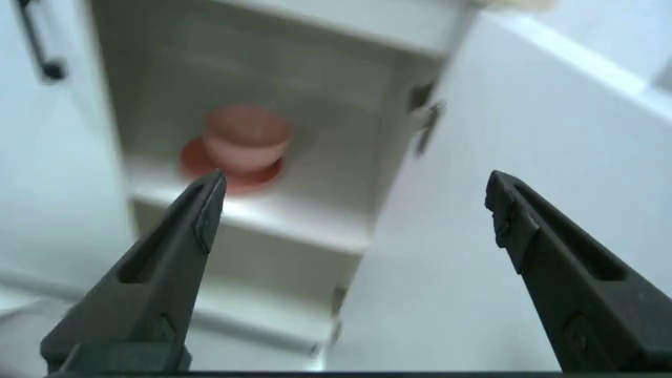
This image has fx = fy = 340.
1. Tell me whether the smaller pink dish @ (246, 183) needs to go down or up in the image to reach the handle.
Up
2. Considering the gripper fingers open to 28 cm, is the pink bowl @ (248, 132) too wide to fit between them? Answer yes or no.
No
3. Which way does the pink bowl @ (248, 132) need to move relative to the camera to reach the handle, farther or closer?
Closer
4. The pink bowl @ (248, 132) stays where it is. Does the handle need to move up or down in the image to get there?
Down
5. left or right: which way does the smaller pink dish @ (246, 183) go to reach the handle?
Left
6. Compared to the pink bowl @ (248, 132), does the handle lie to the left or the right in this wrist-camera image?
Left
